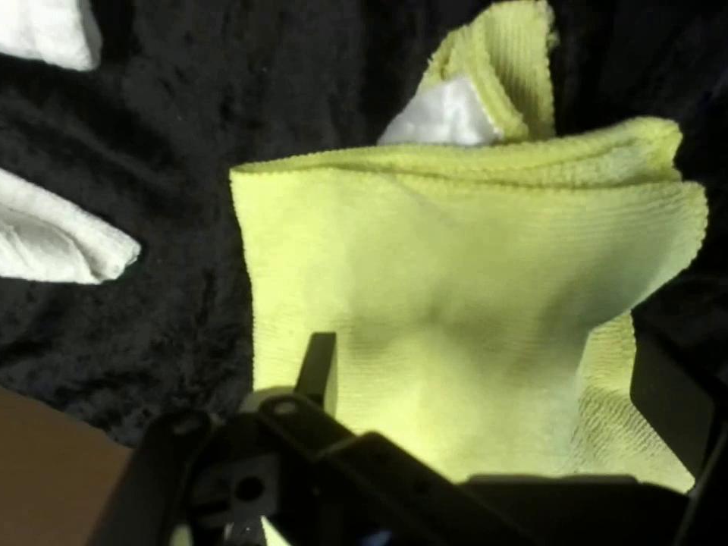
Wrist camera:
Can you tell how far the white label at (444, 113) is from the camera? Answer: 0.140 metres.
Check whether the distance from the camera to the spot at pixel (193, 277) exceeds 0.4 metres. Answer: No.
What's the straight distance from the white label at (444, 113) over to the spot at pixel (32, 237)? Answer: 0.145 metres.
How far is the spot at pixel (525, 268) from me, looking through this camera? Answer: 0.144 metres.
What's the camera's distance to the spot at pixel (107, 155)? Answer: 0.194 metres.
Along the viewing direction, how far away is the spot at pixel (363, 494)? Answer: 0.084 metres.
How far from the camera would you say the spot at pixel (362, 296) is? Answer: 0.168 metres.
